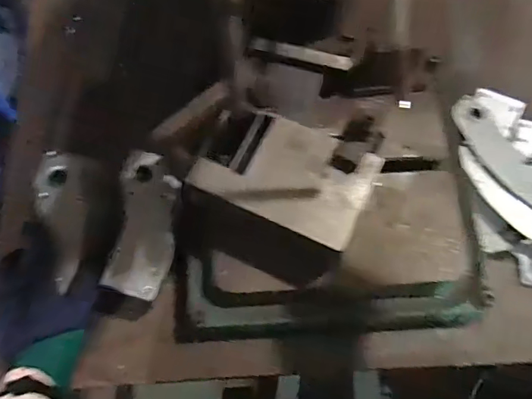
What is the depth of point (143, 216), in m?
0.57
